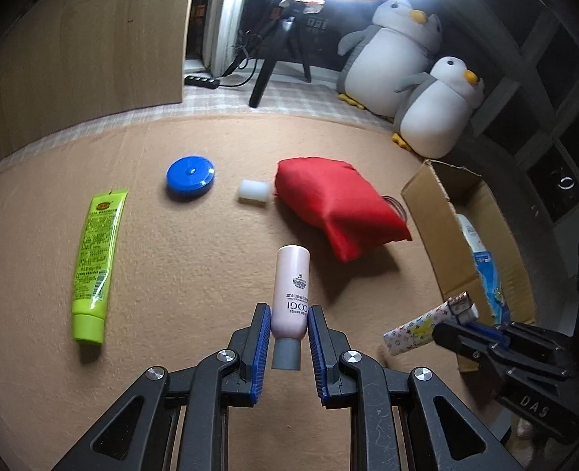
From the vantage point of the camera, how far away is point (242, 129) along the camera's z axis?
0.285 m

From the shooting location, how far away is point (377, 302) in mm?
208

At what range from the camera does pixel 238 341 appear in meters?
0.090

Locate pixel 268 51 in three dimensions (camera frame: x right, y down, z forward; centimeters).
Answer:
(-3.1, -28.1, 27.9)

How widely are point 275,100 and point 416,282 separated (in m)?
0.345

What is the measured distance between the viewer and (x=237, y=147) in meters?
0.265

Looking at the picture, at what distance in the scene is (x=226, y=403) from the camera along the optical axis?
65mm

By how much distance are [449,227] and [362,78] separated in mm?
322

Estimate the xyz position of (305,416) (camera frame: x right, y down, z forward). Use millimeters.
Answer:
(13, 140, 144)

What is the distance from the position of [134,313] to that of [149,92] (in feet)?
1.028

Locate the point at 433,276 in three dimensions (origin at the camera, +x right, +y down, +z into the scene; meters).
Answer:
(0.171, 0.047, 0.241)

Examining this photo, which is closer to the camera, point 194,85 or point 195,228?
point 195,228

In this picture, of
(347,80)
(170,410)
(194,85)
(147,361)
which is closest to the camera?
(170,410)

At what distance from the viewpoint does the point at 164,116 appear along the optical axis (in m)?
0.276

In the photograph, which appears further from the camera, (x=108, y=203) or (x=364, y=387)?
(x=108, y=203)

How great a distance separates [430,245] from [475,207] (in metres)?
0.171

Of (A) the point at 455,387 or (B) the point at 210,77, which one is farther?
(B) the point at 210,77

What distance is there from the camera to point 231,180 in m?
0.237

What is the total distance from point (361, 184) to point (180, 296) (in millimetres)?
192

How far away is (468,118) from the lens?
10.95 inches

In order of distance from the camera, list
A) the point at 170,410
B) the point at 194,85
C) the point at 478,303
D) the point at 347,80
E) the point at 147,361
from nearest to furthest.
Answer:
1. the point at 170,410
2. the point at 147,361
3. the point at 478,303
4. the point at 194,85
5. the point at 347,80

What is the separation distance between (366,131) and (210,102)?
258 mm

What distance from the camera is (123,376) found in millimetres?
124
